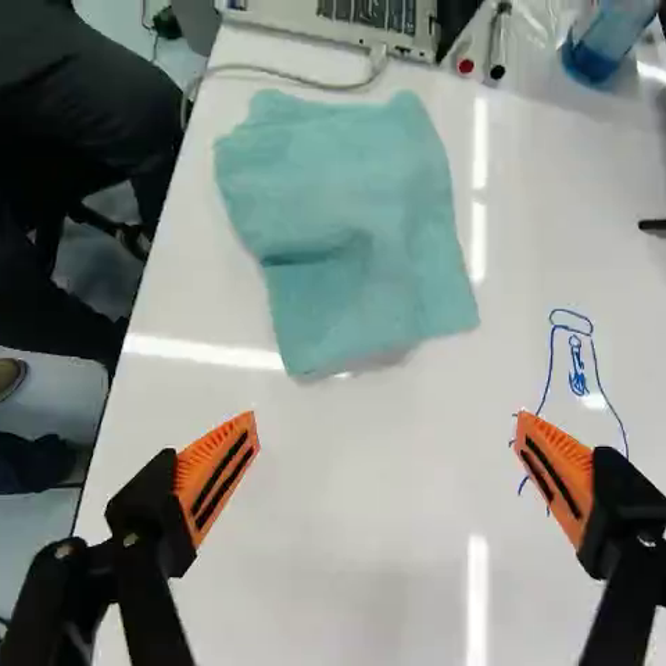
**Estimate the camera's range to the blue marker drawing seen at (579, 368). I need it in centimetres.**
Close to 28.9 centimetres.

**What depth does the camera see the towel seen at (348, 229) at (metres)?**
That's 0.241 metres.

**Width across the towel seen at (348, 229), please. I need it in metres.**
Best guess: 0.182 metres.

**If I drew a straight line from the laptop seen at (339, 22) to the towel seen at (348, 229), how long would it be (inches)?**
Approximately 10.2 inches.

